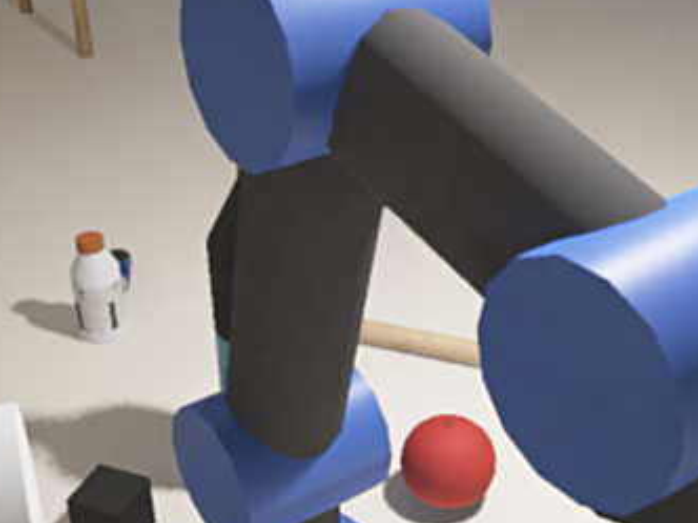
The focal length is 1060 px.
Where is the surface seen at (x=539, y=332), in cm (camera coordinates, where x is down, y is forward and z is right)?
(2.9, 42.4, 7.6)

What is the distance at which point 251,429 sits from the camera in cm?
68.5

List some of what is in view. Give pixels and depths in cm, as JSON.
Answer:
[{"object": "bottle", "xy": [97, 290], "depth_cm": 110.7}, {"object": "block", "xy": [112, 511], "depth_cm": 82.9}]

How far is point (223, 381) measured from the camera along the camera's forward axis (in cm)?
88.1

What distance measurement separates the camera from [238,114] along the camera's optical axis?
0.53 m

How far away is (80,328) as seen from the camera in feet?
3.74

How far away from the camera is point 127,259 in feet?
4.11

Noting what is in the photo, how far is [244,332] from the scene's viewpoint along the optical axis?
2.110ft

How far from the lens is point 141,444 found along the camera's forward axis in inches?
38.78

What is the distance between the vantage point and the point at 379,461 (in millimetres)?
736

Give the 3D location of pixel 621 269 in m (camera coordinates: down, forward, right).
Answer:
(0.003, 0.390, 0.099)
